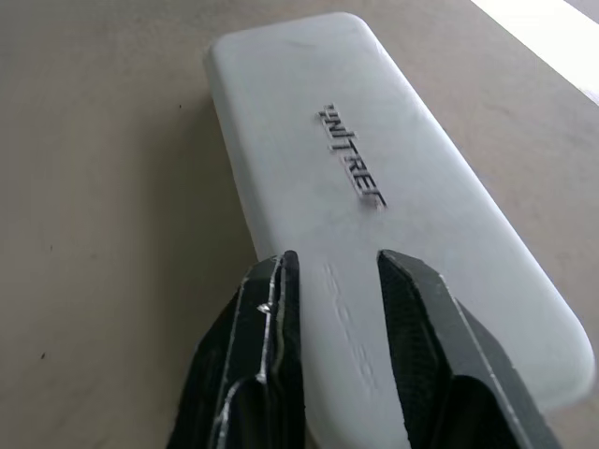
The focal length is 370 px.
1. What's the z-distance of pixel (92, 125) from the camera?
[A] 28.1 centimeters
[B] 42.5 centimeters
[C] 18.6 centimeters
C
2. What's the z-distance of pixel (116, 366) from the camera?
[A] 7.1 centimeters
[B] 12.6 centimeters
B
3. What's the z-distance of pixel (218, 345) from the camera?
[A] 3.0 centimeters
[B] 6.2 centimeters
B
4. What's the z-distance of pixel (62, 260) from the camera?
[A] 6.1 centimeters
[B] 3.9 centimeters
[C] 14.9 centimeters
[D] 9.6 centimeters
C
